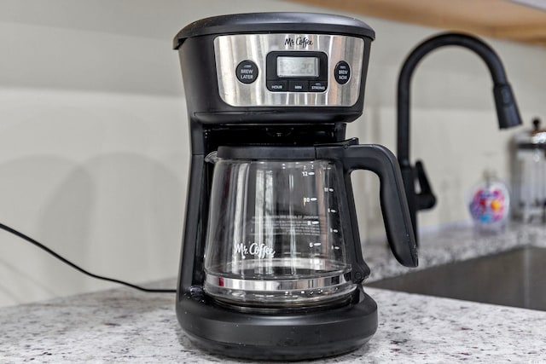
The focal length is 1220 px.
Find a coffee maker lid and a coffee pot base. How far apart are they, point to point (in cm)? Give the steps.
Coffee maker lid: pixel (275, 26), depth ≈ 120.7 cm
Coffee pot base: pixel (277, 329), depth ≈ 120.7 cm
Gap across the image ≈ 30.1 cm
Depth gap = 120.7 − 120.7 = 0.0 cm
Total distance = √(gap across the image² + depth gap²) = √(30.1² + 0.0²) = 30.1 cm
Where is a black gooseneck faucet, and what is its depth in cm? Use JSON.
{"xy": [403, 111], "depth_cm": 191.8}
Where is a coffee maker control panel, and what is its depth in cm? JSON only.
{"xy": [289, 69], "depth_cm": 121.8}
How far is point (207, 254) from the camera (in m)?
1.307
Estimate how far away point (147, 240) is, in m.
1.631
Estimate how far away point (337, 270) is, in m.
1.276
